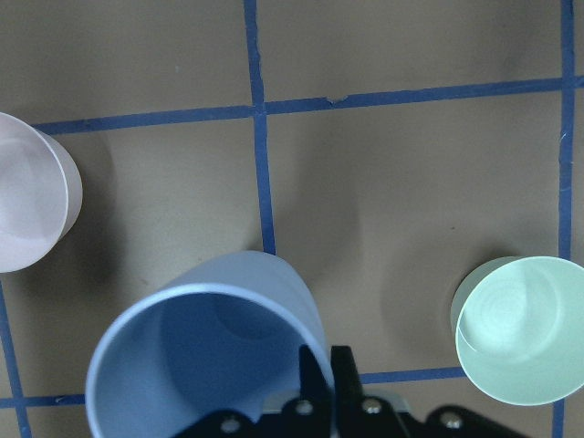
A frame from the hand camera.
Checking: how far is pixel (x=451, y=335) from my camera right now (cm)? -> 36.7
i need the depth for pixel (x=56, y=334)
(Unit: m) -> 0.366
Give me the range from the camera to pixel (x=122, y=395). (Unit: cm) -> 15.3
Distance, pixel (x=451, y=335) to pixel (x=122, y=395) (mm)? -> 294
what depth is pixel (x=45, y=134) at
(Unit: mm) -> 327
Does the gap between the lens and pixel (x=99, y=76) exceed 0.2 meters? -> Yes
